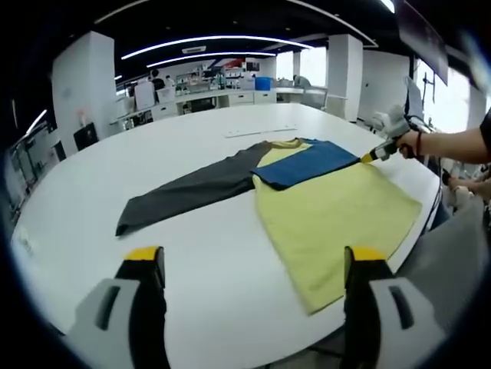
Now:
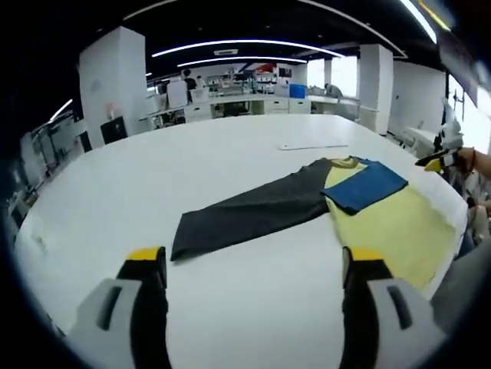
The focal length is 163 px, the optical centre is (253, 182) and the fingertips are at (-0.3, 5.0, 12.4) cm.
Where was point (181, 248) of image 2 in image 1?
[122, 224]
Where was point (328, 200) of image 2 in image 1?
[255, 177]
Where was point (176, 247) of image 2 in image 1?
[119, 224]
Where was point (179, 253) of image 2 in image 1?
[122, 228]
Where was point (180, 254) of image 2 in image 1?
[123, 229]
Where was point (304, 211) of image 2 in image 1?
[229, 189]
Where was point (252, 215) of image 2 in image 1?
[182, 195]
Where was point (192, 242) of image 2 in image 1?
[133, 220]
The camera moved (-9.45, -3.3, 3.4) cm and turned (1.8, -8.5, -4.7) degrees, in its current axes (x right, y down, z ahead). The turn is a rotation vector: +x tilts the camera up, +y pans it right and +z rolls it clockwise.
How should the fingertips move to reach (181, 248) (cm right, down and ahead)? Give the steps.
Same point in image 1: (122, 224)
Lens distortion: significant, but it mostly cancels in the depth
With the camera's turn undone = (122, 224) rotated by (-1.8, 8.5, 4.7) degrees = (154, 216)
Disparity in y = 216 - 248 = -32 px
Pixels from centre = 216 - 182 = 34 px
Depth = (focal length · move down - pixels from centre · move ahead) / disparity = (163 · (-3.3) - 34 · 3.4) / (-32) = (-537.9 - 115.6) / (-32) = -653.5 / (-32) = 20.4 cm
Right of the camera ≈ -10.4 cm
Down from the camera ≈ 9.5 cm
Offset = (right, down, depth) - fingertips = (-10.4, 9.5, 20.4) - (-0.3, 5.0, 12.4) = (-10.1, 4.5, 8.0) cm
Would the fingertips close on that exact spot? no
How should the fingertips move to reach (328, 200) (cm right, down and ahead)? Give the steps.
Same point in image 1: (255, 177)
Lens distortion: too large to triangulate
Depth by eye ≈ 30.1 cm
Right of the camera ≈ 15.2 cm
Down from the camera ≈ 3.6 cm
Offset = (right, down, depth) - fingertips = (15.2, 3.6, 30.1) - (-0.3, 5.0, 12.4) = (15.5, -1.4, 17.7) cm
Would the fingertips close on that exact spot? no
